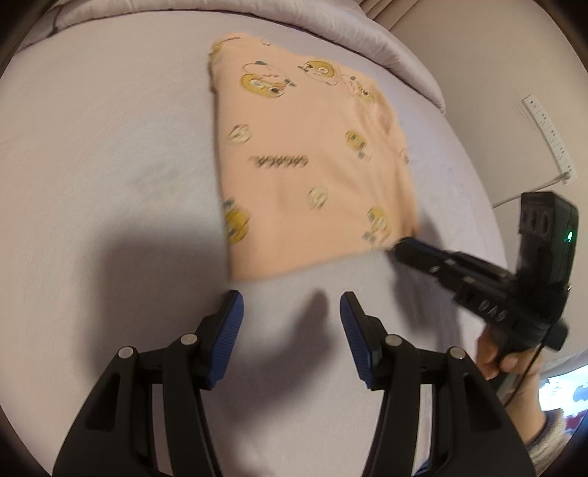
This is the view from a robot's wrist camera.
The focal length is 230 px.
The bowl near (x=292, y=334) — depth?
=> No bowl visible.
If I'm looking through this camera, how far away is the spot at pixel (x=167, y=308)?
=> Roughly 3.5 in.
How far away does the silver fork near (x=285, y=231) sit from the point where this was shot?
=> Not visible.
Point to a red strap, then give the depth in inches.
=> Red strap not visible.
